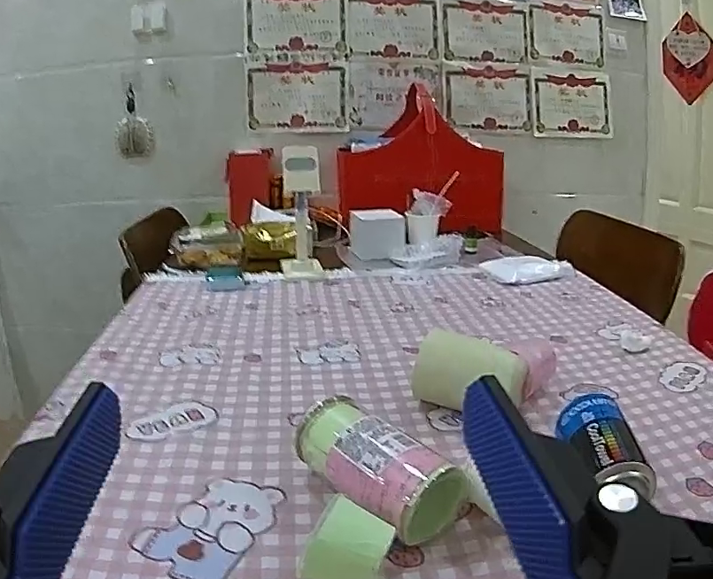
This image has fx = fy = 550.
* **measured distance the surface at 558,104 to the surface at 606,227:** 52 centimeters.
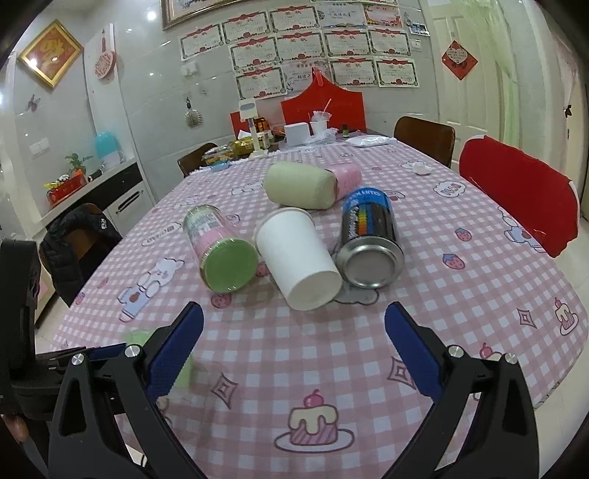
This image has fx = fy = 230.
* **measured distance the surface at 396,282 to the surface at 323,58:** 130 centimeters.
